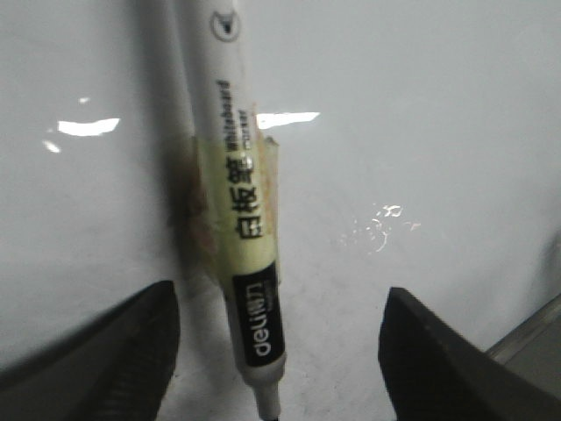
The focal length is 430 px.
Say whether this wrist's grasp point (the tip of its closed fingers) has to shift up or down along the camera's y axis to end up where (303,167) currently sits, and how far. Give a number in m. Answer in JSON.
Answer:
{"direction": "up", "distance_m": 0.042}

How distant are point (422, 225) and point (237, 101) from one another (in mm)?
131

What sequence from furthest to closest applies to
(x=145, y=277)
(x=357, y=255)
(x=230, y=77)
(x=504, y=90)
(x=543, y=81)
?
(x=543, y=81) → (x=504, y=90) → (x=357, y=255) → (x=145, y=277) → (x=230, y=77)

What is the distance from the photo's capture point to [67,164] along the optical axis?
99mm

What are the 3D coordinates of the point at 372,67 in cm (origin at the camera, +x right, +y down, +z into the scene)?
(3.3, -4.5, 15.6)

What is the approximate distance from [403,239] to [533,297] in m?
0.20

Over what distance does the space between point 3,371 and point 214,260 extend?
5.3cm

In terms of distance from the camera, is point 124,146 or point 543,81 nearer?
point 124,146

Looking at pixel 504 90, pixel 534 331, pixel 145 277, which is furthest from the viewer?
pixel 534 331

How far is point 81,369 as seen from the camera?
0.07 m

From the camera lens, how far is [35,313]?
0.10m

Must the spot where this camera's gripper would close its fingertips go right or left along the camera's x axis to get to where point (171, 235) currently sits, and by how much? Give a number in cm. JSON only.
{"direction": "left", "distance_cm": 3.0}

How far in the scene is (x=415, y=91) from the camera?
17.5 cm

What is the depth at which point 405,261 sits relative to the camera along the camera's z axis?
0.19 m

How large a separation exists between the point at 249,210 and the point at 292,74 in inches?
2.11

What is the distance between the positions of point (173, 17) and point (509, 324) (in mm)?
299

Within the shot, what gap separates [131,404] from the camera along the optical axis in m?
0.08

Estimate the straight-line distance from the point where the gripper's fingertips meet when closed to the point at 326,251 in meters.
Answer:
0.05

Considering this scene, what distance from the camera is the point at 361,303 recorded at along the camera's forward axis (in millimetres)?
176

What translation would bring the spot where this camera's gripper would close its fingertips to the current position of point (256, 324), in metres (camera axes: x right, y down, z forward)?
(-0.006, 0.000, -0.007)

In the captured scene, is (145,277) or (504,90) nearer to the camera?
(145,277)

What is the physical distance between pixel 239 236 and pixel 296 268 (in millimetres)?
54

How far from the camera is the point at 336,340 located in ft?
0.56

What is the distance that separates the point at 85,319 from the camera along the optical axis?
10.8 centimetres

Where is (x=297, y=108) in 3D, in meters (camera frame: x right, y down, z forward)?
(0.005, -0.027, 0.137)

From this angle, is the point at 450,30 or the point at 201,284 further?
the point at 450,30

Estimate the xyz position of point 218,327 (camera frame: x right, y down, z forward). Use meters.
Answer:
(-0.019, 0.042, 0.135)
